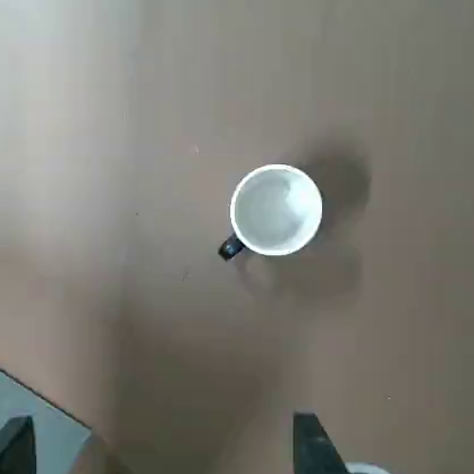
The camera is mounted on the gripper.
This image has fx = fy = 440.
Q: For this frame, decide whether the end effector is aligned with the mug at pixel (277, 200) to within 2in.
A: No.
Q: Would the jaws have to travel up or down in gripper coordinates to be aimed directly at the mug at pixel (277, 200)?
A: up
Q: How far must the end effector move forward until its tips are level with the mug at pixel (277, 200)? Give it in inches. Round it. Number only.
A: 16
